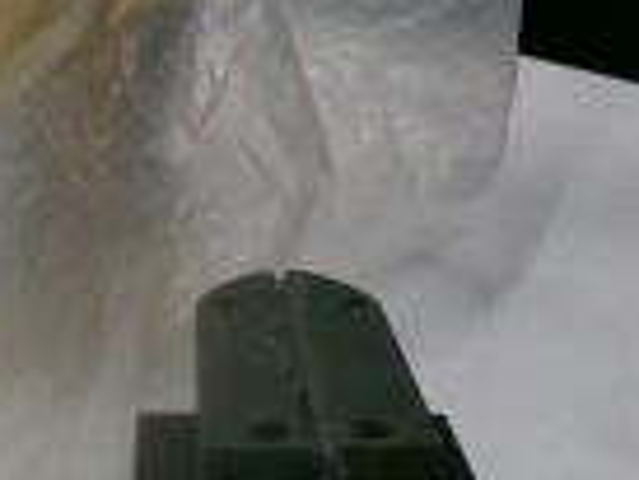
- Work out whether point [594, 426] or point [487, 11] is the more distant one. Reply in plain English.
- Point [487, 11], by depth.
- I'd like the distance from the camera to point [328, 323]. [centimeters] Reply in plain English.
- 11.1 centimeters.
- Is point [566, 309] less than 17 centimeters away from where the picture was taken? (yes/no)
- no
